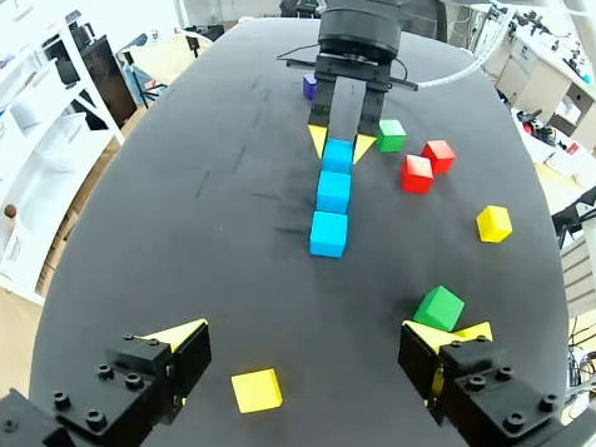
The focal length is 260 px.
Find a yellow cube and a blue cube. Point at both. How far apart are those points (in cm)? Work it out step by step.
Yellow cube: at (257, 391), depth ≈ 16.4 cm
Blue cube: at (329, 228), depth ≈ 22.9 cm
Gap in the image plane ≈ 13.2 cm
Depth gap = 22.9 − 16.4 = 6.5 cm
Distance = √(gap in the image plane² + depth gap²) = √(13.2² + 6.5²) = 14.7 cm
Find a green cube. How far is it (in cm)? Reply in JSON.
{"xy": [390, 129], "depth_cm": 29.2}
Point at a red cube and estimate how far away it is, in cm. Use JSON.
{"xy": [418, 178], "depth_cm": 26.2}
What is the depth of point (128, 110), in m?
1.494
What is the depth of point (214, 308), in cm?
22.3
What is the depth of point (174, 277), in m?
0.236
